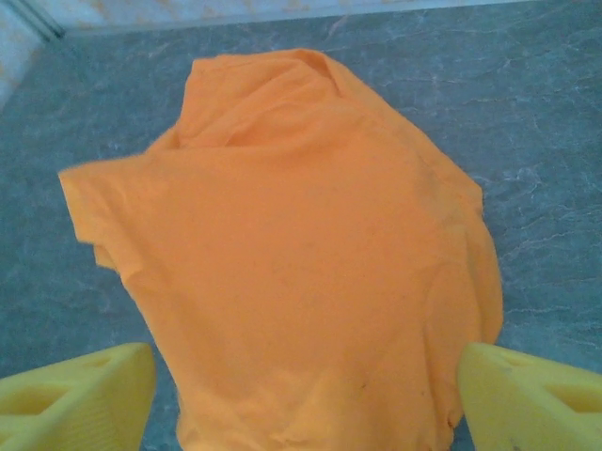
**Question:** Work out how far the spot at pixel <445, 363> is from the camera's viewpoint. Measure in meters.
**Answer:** 0.202

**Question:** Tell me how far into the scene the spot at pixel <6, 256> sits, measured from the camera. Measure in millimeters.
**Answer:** 444

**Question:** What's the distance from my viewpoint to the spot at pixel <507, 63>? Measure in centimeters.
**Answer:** 35.5

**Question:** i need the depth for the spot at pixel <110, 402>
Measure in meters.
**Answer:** 0.074

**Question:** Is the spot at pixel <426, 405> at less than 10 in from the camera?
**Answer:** yes

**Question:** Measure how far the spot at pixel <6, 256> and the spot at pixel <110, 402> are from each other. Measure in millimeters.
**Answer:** 493

